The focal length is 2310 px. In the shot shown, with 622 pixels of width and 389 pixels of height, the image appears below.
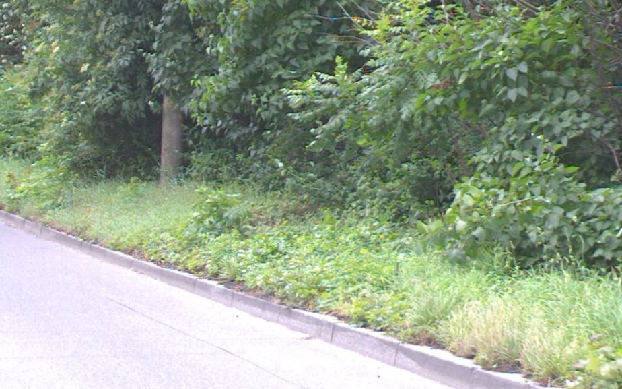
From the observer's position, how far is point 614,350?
435 inches

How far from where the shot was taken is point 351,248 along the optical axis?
1785 centimetres

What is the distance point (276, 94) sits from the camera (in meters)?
21.5

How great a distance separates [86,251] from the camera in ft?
78.2

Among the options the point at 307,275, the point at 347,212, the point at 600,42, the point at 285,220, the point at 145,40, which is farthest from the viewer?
the point at 145,40

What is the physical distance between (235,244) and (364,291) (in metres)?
2.91

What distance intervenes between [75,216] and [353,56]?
666 centimetres

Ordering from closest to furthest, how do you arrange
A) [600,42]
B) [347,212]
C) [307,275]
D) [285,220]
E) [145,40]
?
[600,42]
[307,275]
[347,212]
[285,220]
[145,40]

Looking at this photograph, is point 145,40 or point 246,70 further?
point 145,40

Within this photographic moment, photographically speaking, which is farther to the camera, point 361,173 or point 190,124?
point 190,124

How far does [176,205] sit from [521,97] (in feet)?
29.1

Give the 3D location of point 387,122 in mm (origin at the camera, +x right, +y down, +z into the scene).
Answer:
(596, -559, 18036)

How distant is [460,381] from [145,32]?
14596 millimetres

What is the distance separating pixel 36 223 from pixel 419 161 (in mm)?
11424

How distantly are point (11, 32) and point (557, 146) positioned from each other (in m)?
25.9

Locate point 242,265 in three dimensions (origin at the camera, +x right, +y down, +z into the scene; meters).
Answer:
(-0.56, 0.56, 18.54)

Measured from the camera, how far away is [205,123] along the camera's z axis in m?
26.8

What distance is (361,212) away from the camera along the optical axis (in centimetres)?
2082

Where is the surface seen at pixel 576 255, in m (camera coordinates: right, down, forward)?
(1.74, 0.40, 15.15)

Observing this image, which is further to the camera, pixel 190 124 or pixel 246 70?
pixel 190 124

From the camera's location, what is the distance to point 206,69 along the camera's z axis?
25.0 m

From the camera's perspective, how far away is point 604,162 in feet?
52.1

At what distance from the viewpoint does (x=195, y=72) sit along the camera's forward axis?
25048 mm
